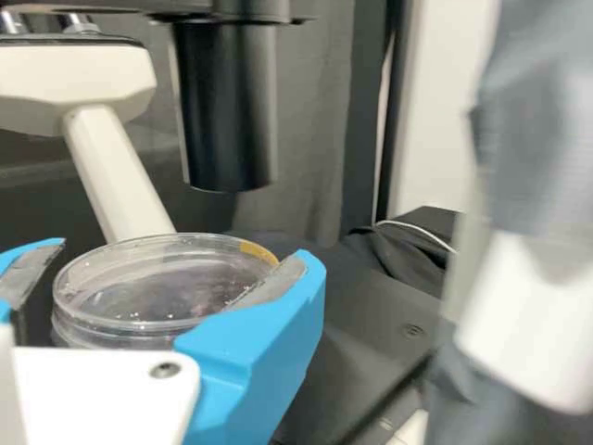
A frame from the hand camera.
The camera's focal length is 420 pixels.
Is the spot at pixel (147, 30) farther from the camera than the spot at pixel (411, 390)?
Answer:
Yes.
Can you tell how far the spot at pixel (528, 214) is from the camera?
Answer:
6.7 cm.
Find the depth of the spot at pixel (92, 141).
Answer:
30.7 cm.
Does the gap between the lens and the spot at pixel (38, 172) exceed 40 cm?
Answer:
Yes.
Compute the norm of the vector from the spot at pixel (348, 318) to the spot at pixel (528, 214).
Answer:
17.1 cm.
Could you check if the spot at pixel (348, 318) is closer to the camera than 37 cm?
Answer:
Yes.
